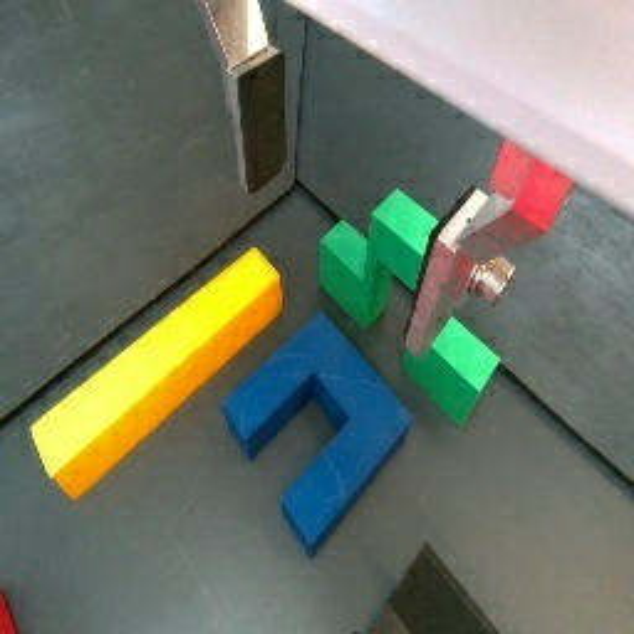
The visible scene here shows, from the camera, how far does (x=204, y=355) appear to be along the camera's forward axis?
30.8 centimetres

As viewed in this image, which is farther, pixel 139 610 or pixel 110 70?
pixel 110 70

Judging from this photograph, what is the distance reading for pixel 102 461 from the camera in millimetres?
282

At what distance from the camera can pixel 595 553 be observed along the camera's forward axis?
26.7 cm

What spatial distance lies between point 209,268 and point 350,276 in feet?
0.479

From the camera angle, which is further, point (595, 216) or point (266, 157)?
point (595, 216)

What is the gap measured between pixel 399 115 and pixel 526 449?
251 mm

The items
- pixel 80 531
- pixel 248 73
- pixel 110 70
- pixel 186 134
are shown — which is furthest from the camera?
pixel 186 134

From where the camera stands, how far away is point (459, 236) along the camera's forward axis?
0.106m

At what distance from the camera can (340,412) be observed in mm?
289

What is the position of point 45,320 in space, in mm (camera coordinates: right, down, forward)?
(-216, 1, 314)

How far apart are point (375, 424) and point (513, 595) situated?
12.2 cm

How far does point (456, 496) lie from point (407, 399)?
66 millimetres

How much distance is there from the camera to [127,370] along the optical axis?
288 millimetres

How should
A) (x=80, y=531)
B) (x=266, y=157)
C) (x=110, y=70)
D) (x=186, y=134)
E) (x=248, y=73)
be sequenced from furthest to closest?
(x=186, y=134), (x=110, y=70), (x=80, y=531), (x=266, y=157), (x=248, y=73)

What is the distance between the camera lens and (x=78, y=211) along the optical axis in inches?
12.66

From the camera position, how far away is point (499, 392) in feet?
1.060

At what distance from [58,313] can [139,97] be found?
157 mm

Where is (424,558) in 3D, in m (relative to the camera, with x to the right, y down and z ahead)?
(0.069, 0.108, 0.232)

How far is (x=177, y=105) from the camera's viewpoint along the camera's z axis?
359 millimetres

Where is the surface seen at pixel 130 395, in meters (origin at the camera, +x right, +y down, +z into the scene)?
(-0.130, 0.041, 0.279)

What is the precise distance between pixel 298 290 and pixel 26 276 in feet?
0.739

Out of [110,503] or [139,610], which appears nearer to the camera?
[139,610]
